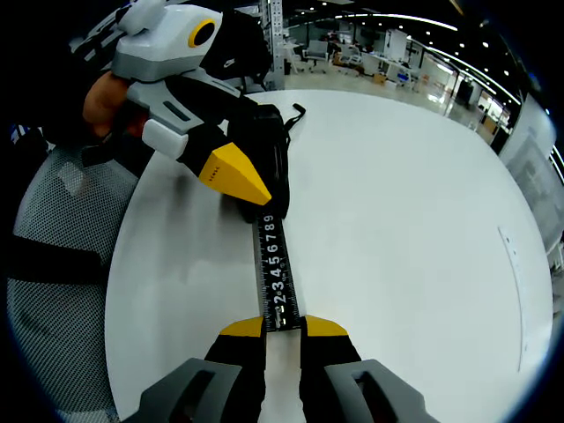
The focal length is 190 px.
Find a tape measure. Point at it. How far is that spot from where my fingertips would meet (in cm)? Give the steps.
Where the fingertips would meet: pixel (290, 309), depth: about 12.5 cm
Tape measure: pixel (280, 313), depth: about 10.8 cm
Ahead = object depth - fingertip depth = 10.8 - 12.5 = -1.7 cm
Right of the fingertips: about -0.7 cm
Down from the fingertips: about -0.6 cm
Straight-line distance = sqrt(ahead^2 + right^2 + down^2) = sqrt((-1.7)^2 + (-0.7)^2 + (-0.6)^2) = 1.9 cm
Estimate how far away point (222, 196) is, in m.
0.187
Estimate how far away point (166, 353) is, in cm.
10.2
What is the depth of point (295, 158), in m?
0.209
